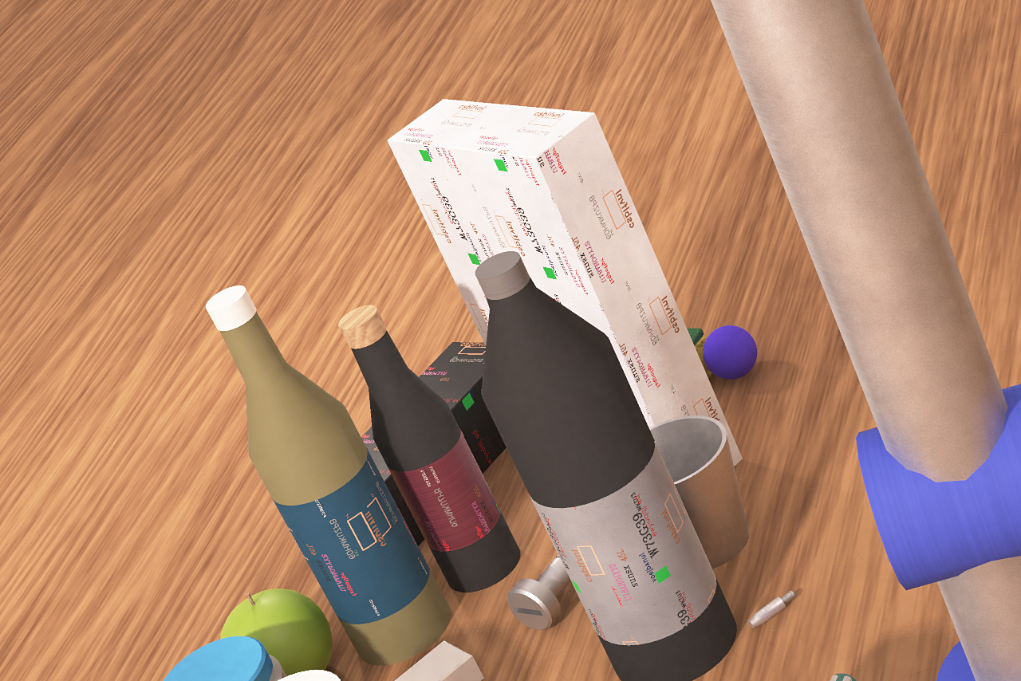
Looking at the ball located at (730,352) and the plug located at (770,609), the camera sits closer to the plug.
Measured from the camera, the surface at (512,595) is 156 centimeters away.
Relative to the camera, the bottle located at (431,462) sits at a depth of 159 centimeters.
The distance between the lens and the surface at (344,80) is 275 centimeters.
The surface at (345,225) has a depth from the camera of 235 centimeters.
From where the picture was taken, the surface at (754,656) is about 145 centimeters away.
